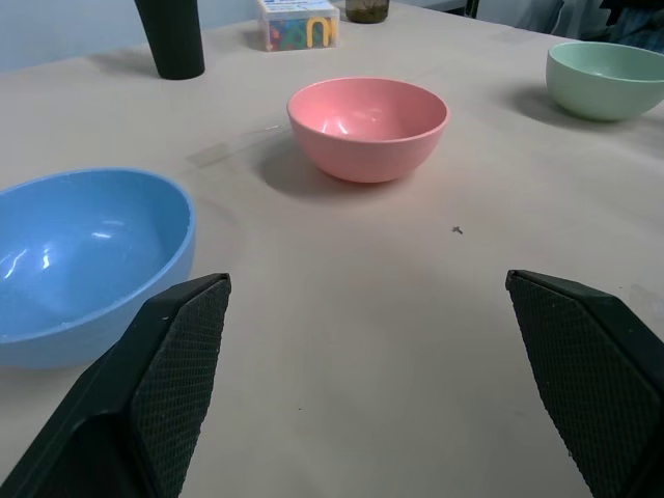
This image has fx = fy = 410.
The estimated depth of the surface at (462, 250) from the camera is 286 millimeters.
In camera coordinates, the surface at (67, 305) has a depth of 240 millimeters.
Along the camera's viewing axis, the surface at (181, 392) is 70 millimeters out.
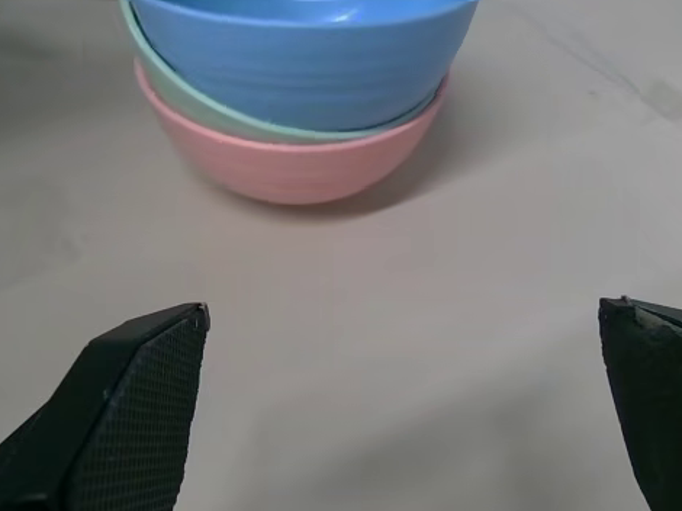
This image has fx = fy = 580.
The estimated depth of the surface at (639, 141) from the camera is 316 millimeters.
In camera coordinates, the surface at (653, 275) has a depth of 248 millimeters.
Along the camera's viewing axis, the surface at (646, 478) is 82 millimeters out.
